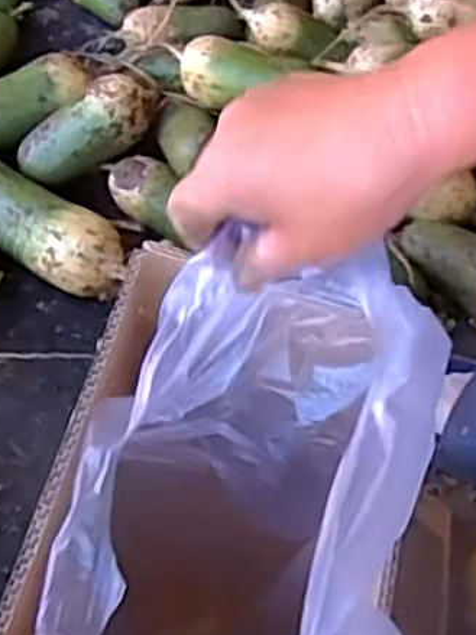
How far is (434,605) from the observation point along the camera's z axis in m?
0.715

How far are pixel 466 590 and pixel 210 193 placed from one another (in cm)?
47.6

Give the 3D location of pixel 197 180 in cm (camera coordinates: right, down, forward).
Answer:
(-1.8, -6.0, 36.9)

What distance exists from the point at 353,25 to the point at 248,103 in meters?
0.631

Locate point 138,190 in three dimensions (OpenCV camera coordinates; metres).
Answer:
(-0.099, -0.127, 0.832)

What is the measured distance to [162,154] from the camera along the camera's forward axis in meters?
0.851

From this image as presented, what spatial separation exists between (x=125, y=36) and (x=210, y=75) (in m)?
0.188

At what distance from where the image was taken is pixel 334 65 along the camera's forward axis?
88.7cm

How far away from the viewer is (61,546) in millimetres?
362

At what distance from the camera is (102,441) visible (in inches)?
15.08

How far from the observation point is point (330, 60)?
890 mm

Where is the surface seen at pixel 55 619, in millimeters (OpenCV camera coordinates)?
(-74, 119, 348)

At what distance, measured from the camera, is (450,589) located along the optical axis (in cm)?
71.9

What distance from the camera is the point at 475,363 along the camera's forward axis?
0.804 metres

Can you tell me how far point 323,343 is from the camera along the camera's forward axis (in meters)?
0.442

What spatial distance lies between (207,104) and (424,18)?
251 millimetres
